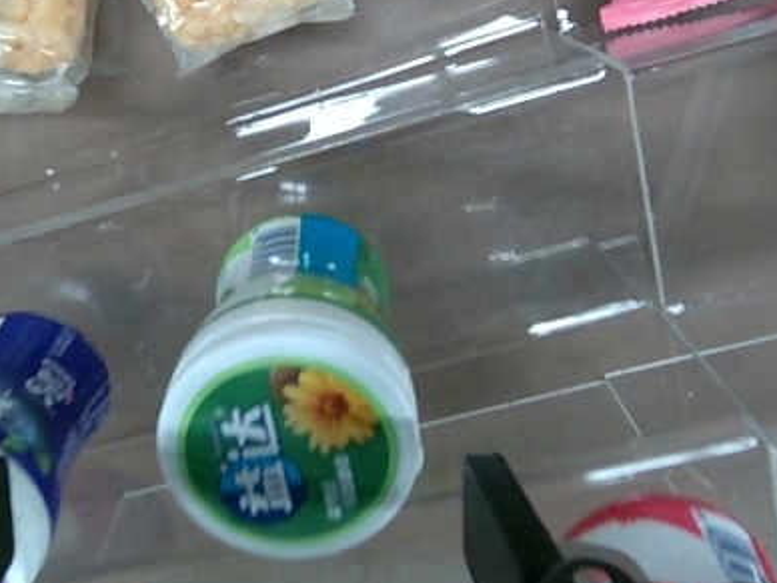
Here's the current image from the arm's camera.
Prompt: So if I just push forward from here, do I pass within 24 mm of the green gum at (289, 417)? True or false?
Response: true

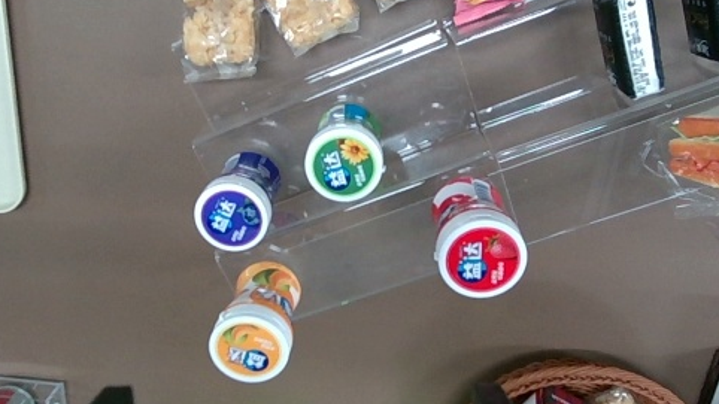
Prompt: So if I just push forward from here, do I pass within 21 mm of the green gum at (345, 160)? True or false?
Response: false

